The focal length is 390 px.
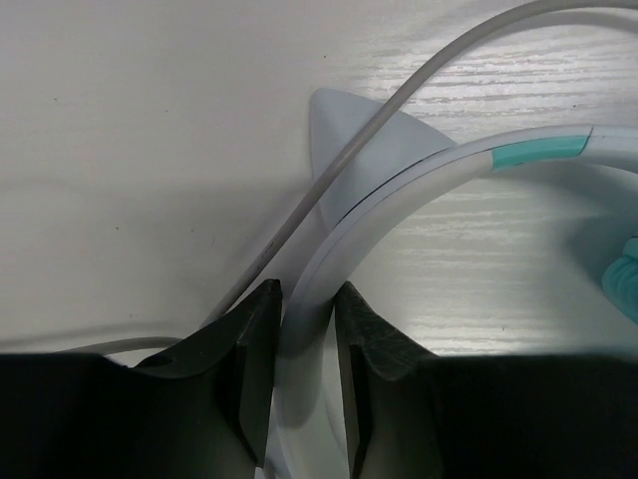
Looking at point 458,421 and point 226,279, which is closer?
point 458,421

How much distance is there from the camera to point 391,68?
5.16 inches

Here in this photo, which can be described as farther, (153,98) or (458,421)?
(153,98)

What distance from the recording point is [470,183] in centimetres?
13.7

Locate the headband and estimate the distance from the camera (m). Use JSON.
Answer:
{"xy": [305, 311], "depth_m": 0.129}

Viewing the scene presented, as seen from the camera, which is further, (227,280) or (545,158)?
(227,280)

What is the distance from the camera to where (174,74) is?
137 millimetres

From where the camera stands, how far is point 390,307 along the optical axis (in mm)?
149

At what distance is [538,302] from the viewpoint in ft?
0.472

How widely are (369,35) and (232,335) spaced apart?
10.5 cm

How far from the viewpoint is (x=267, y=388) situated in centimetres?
11.7

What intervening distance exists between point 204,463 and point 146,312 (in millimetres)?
106

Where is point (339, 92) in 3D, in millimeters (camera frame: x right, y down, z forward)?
(6, -53, 134)

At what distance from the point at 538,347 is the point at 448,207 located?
65mm

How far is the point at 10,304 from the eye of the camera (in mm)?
161

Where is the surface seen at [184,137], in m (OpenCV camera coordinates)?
(-0.050, -0.039, 0.141)

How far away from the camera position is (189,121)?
0.458ft

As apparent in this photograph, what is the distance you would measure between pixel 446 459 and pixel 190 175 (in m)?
0.134
